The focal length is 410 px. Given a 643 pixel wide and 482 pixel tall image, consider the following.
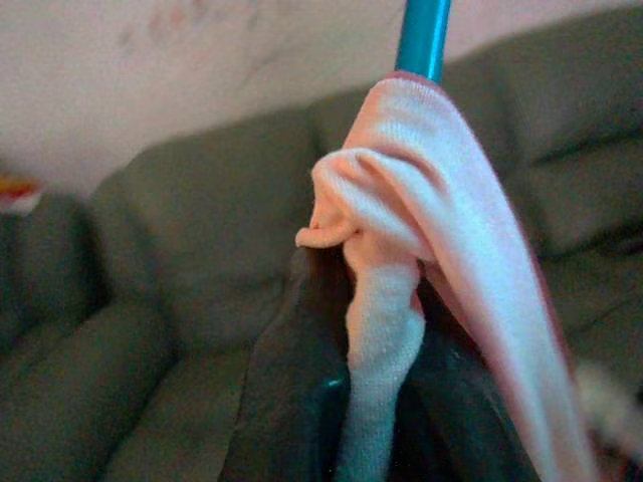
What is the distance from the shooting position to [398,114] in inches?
2.66

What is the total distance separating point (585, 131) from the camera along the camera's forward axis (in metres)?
0.974

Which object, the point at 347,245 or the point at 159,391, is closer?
the point at 347,245

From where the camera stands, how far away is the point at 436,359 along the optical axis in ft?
0.197

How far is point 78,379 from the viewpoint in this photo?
2.750 ft

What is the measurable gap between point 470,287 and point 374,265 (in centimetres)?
1.8

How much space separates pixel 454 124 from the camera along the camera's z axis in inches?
2.69

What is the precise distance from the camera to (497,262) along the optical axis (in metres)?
0.070

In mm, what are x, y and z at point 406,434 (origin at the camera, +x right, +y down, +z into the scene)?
(12, 29, 59)

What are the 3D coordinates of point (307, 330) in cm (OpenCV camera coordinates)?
(-0.2, 1.4, 6.1)

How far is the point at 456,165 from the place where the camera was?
0.218 feet

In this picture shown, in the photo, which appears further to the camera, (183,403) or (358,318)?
(183,403)

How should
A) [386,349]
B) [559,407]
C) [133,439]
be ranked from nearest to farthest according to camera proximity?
[386,349] < [559,407] < [133,439]

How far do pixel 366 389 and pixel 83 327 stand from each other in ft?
3.366

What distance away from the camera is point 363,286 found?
0.205ft

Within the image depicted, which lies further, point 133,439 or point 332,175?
point 133,439

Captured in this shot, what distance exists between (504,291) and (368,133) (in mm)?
37

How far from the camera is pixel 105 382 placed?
0.847 meters

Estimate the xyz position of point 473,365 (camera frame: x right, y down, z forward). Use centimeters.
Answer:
(2.4, 2.0, 6.3)

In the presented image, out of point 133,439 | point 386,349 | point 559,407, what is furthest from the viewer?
point 133,439

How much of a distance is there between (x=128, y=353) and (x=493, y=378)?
960mm

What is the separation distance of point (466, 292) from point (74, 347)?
101.3cm

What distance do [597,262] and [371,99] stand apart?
1.025 m
